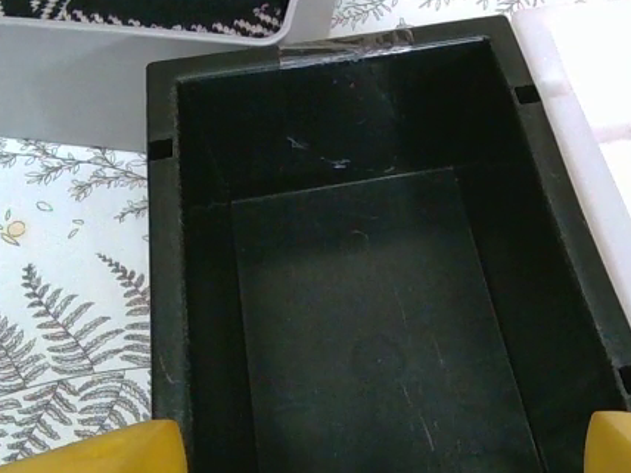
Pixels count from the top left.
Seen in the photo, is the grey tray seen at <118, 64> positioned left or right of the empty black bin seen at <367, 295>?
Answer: left
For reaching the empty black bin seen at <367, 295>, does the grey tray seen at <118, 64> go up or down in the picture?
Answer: down
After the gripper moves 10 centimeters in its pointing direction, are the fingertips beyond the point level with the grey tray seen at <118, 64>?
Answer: no
